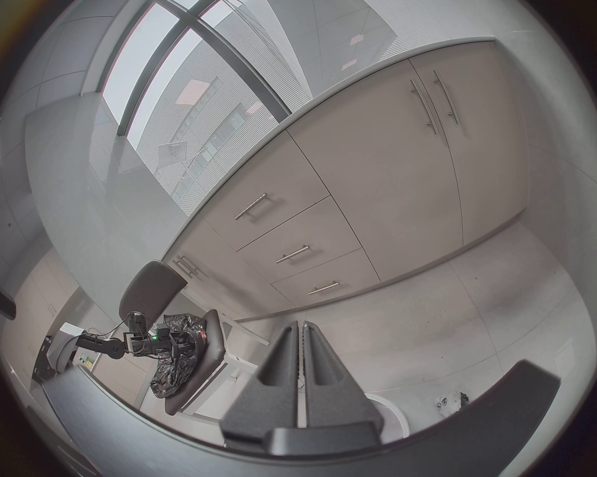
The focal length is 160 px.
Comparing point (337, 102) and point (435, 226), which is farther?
point (435, 226)

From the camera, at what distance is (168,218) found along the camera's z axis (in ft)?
3.627

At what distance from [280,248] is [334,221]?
8.84 inches

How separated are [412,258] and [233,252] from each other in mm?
716

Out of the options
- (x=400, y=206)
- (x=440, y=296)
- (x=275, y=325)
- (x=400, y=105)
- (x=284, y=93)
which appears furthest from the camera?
(x=275, y=325)

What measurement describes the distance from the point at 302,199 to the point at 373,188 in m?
0.205

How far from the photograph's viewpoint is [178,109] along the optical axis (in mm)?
701

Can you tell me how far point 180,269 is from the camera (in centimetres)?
80.7

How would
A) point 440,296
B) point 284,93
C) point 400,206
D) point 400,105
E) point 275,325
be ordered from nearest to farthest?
1. point 400,105
2. point 400,206
3. point 440,296
4. point 284,93
5. point 275,325

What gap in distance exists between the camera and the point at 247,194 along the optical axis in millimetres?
483

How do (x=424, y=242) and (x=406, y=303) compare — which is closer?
(x=424, y=242)

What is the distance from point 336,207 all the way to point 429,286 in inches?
21.91

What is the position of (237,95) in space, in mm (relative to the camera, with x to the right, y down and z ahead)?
(-326, -765, 649)

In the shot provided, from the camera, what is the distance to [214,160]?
905 millimetres

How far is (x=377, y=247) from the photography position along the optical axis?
1.714ft

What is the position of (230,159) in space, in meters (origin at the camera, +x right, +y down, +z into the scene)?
(-0.416, -0.485, 0.884)

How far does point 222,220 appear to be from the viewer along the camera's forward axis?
56.0cm

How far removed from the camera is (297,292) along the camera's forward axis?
73.8 centimetres

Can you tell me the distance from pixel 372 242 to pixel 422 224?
17.8 centimetres

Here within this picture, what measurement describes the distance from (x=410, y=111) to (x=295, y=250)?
1.791 feet

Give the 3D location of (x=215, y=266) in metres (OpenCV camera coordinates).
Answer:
(-0.406, 0.141, 0.735)

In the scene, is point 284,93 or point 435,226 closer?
point 435,226

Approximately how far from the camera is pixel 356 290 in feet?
2.210
